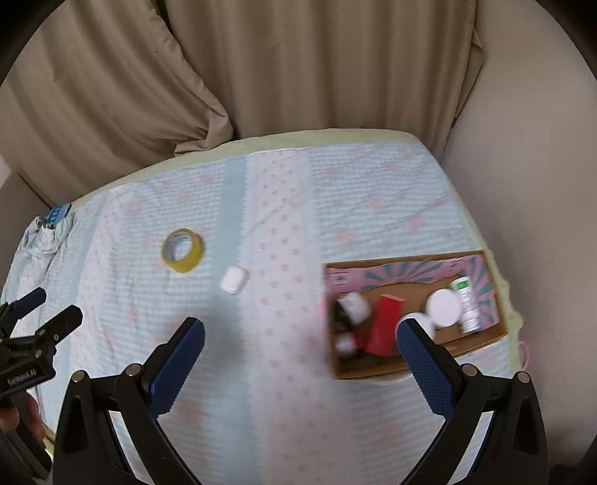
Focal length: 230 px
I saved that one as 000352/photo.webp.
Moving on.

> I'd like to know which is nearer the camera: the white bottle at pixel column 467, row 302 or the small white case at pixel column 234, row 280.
the white bottle
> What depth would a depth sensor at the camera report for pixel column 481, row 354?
31 centimetres
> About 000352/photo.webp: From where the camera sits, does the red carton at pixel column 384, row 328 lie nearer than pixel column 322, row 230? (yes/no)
yes
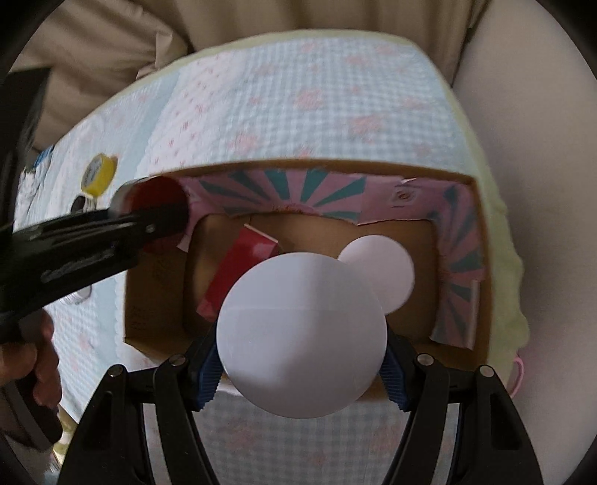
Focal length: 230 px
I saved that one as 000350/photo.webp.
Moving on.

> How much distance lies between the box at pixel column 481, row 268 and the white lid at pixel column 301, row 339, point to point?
15 centimetres
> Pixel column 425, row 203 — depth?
19 centimetres
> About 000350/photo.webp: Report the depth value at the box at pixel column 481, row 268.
13 centimetres
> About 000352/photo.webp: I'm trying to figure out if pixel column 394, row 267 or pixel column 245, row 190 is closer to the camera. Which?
pixel column 394, row 267
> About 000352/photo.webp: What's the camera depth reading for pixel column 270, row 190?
55 centimetres
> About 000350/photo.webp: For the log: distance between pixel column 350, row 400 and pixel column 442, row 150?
32 centimetres
